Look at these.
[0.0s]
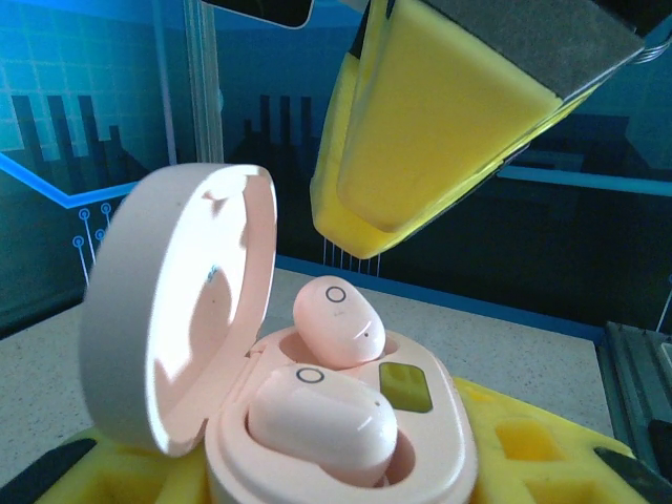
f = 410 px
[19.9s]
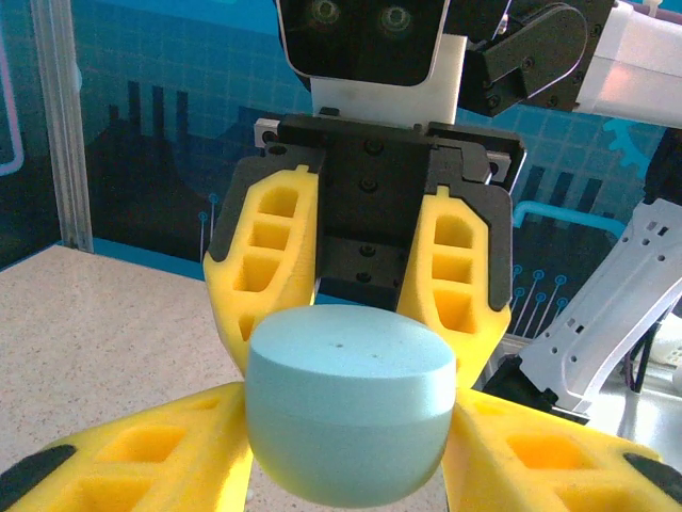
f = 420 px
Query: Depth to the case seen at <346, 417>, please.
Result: 64 mm
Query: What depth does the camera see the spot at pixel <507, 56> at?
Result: 189 mm
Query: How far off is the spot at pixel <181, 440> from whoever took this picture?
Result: 65 mm
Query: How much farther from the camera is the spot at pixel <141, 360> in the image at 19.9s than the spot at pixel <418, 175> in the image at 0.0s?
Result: 459 mm
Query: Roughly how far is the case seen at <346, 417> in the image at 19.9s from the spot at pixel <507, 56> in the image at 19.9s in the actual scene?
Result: 187 mm
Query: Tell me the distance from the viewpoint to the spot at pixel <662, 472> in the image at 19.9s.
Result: 57 mm
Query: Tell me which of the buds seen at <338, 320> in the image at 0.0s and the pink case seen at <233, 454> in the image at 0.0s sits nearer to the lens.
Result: The pink case
